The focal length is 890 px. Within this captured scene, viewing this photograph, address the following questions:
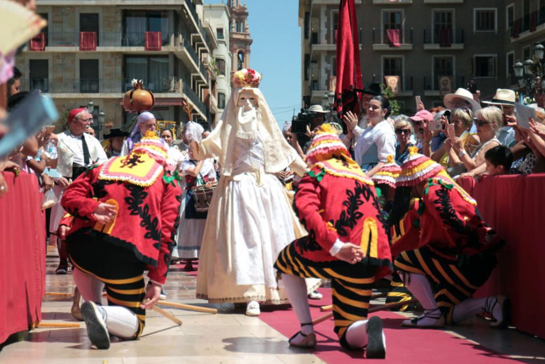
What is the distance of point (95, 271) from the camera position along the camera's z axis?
6326 millimetres

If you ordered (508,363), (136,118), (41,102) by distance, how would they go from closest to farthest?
(41,102) < (508,363) < (136,118)

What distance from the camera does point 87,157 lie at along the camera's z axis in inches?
462

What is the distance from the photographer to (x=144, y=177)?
643cm

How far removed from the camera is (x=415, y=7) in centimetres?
5793

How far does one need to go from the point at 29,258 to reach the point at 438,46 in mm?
53052

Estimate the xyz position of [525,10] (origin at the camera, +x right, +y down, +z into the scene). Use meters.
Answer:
(14.91, -10.10, 52.35)

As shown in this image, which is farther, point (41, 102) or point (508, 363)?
point (508, 363)

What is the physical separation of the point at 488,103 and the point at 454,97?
2.02 metres

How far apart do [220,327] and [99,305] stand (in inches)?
58.4

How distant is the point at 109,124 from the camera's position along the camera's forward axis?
14206 millimetres

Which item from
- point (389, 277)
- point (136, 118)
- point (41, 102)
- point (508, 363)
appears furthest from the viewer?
point (136, 118)

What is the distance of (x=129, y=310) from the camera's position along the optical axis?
6425 mm

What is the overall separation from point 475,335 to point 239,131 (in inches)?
125

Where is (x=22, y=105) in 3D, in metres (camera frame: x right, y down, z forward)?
(-0.52, -0.16, 1.84)

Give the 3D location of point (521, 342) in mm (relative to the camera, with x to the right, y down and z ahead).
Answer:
(1874, 1204, 6697)

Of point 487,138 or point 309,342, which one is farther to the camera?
point 487,138

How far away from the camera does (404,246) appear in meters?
7.84

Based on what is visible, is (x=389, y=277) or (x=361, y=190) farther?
(x=389, y=277)

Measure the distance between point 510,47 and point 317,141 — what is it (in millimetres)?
51675

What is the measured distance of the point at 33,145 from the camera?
16.2 feet

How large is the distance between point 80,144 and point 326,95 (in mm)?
22239

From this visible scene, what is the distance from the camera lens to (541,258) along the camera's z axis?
22.1 ft
